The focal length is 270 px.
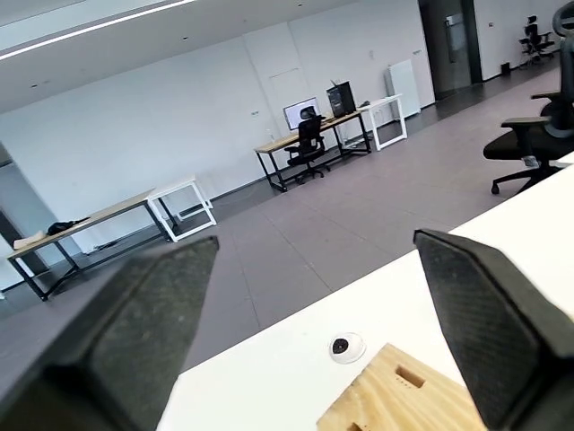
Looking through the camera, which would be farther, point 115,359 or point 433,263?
point 433,263

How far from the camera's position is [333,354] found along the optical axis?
0.404 metres

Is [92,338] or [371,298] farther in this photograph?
[371,298]

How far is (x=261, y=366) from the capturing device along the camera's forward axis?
43.0cm

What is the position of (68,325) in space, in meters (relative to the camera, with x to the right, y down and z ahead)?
(-0.043, 0.018, 0.052)

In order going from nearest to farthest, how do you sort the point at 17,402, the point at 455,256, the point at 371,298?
the point at 17,402
the point at 455,256
the point at 371,298

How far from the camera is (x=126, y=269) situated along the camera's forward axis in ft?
0.212

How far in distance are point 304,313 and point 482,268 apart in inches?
18.02

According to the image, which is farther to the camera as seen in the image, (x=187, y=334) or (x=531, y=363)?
(x=187, y=334)

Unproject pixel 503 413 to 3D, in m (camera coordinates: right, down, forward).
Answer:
(0.044, 0.039, 0.057)

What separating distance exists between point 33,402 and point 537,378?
8.5cm

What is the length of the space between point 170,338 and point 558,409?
0.082 m

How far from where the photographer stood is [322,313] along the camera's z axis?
1.581 ft

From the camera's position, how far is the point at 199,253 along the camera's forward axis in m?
0.086

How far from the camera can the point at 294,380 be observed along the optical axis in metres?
0.391

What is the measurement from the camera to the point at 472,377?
0.225 ft

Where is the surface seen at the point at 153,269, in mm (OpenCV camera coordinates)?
(-33, 10, 65)

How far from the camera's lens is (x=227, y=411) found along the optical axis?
384 mm

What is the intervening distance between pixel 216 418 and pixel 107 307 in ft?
1.369

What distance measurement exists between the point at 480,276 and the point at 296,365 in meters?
0.398

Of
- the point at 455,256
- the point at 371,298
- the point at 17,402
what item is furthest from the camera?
the point at 371,298

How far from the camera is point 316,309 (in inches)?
19.54
